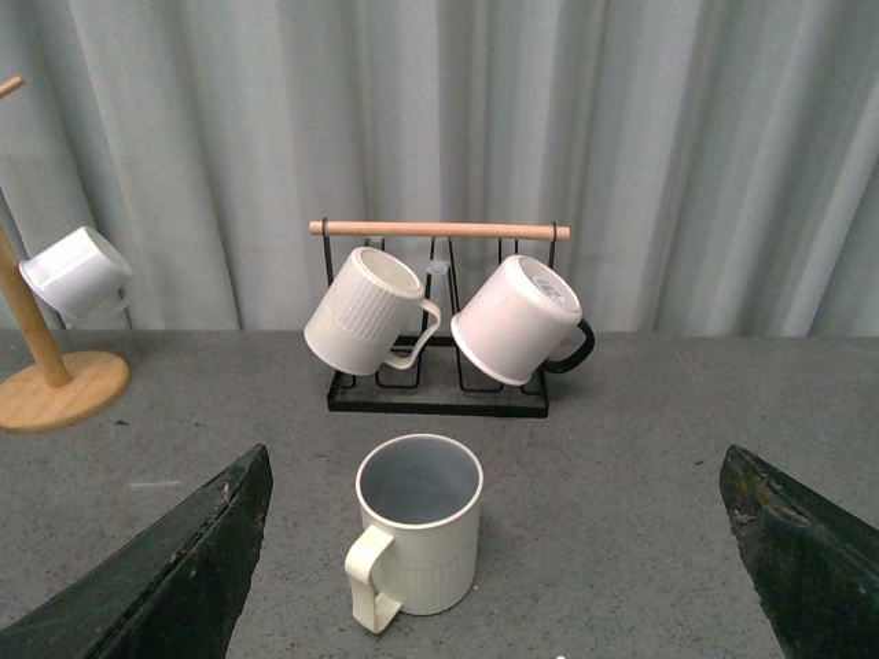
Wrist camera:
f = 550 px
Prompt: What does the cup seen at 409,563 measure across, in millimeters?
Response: approximately 74 mm

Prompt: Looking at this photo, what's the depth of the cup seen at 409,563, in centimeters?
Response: approximately 34.3 cm

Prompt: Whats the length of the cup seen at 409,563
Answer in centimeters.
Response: approximately 12.0 cm

